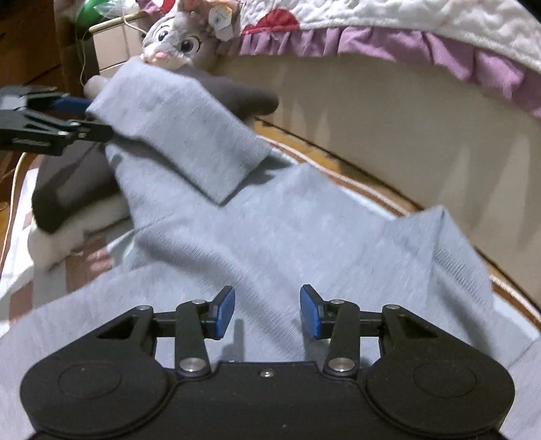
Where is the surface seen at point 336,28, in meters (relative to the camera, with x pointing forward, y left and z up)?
(0.235, -0.090, 0.270)

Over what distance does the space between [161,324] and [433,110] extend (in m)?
0.317

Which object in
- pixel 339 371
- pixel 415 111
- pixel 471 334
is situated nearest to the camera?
pixel 339 371

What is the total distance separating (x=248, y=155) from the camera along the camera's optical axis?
269 millimetres

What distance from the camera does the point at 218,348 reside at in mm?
156

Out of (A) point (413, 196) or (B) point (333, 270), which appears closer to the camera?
(B) point (333, 270)

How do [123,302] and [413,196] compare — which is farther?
[413,196]

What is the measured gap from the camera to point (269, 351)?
156 mm

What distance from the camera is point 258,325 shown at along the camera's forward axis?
6.61 inches

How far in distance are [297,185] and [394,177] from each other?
14.6 cm

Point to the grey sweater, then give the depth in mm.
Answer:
(271, 237), 225 mm

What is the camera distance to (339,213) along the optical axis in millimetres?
246

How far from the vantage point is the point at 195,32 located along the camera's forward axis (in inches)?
18.48

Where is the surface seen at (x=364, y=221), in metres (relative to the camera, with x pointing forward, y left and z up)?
(0.238, -0.096, 0.014)

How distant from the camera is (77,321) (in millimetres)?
164

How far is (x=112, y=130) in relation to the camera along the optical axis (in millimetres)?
231

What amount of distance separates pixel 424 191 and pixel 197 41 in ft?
2.047

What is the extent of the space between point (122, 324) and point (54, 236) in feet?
0.888
